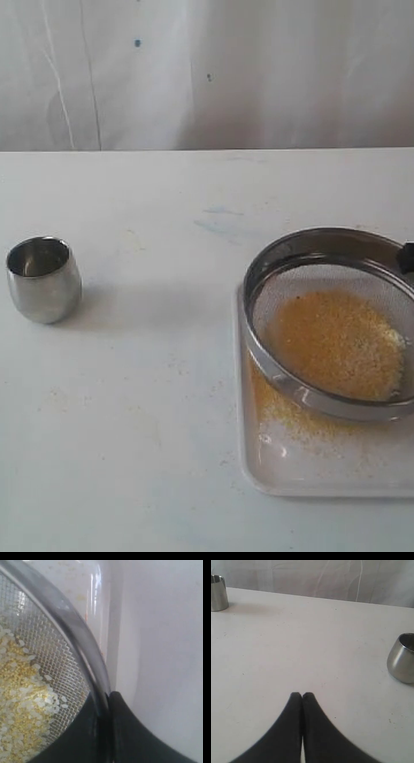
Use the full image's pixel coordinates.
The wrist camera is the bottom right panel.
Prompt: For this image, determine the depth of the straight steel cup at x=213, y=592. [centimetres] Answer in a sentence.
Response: The distance between the lens and the straight steel cup at x=213, y=592 is 54.4 centimeters.

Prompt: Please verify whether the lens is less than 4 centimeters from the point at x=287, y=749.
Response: no

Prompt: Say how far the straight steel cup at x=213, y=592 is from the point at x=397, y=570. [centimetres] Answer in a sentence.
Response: The segment joining the straight steel cup at x=213, y=592 and the point at x=397, y=570 has a length of 59.2 centimeters.

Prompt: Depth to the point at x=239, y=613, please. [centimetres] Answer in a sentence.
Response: From the viewpoint of this photo, the point at x=239, y=613 is 58.6 centimeters away.

